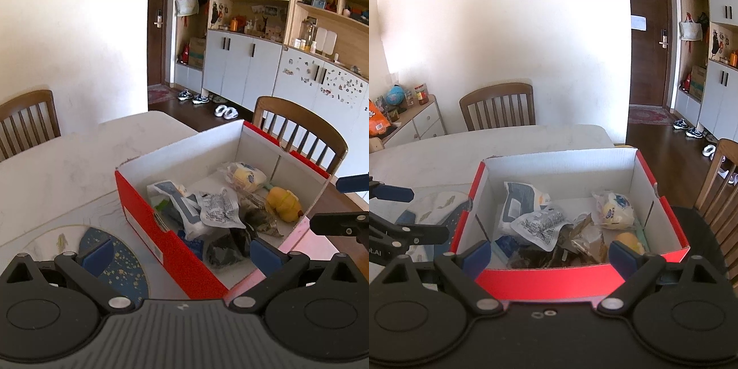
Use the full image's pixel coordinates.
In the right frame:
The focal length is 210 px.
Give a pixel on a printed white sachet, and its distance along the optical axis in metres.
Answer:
(541, 227), 0.300 metres

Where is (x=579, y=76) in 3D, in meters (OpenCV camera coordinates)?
(0.158, -0.658, 1.158)

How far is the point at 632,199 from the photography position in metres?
0.395

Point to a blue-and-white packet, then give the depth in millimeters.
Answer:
[519, 204], 328 millimeters

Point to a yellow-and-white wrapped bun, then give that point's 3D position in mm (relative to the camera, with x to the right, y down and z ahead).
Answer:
(615,213), at (98, 45, 324)

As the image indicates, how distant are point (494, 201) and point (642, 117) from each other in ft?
8.453

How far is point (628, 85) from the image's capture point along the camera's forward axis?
117.6cm

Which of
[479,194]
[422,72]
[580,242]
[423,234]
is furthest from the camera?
[422,72]

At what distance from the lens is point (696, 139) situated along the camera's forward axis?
6.762 ft

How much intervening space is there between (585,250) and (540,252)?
6.5 centimetres

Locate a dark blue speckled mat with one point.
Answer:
(456,218)

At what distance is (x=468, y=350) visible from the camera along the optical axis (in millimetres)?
35

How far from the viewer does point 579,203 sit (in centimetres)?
41.2

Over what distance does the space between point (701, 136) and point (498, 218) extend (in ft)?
8.449

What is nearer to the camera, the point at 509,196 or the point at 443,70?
the point at 509,196

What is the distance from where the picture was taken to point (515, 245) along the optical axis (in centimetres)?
31.1

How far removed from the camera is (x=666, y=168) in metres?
1.693

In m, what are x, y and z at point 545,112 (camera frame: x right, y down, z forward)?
(-0.050, -0.468, 1.321)

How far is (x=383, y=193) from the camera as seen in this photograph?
0.582ft

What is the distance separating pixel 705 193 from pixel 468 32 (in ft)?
4.913

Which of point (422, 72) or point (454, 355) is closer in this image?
point (454, 355)

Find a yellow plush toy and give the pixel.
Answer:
(629, 240)
